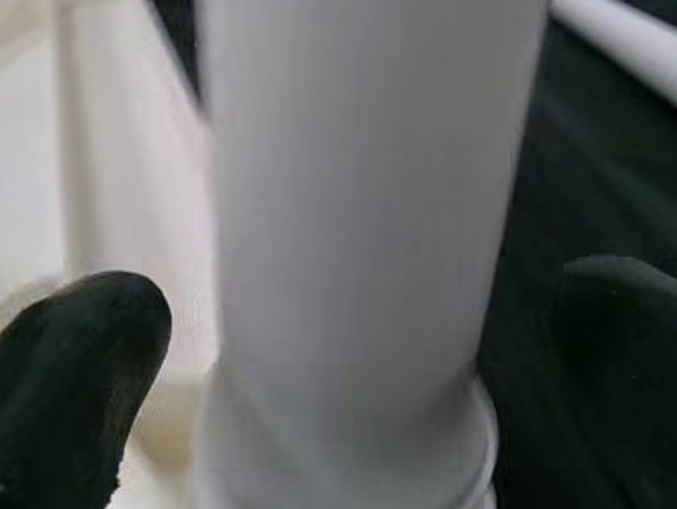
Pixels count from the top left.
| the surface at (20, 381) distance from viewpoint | 2.5in |
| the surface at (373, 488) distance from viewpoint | 3.5in |
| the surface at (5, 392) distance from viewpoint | 2.5in |
